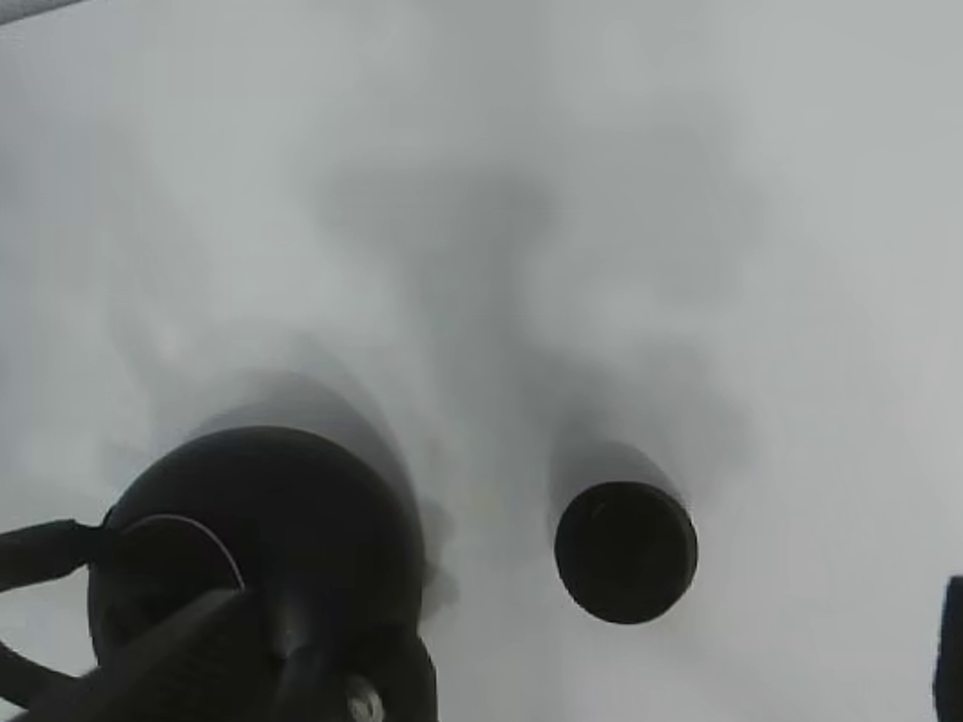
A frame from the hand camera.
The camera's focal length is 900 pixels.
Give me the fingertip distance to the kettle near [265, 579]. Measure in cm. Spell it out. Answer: Twenty-one centimetres.
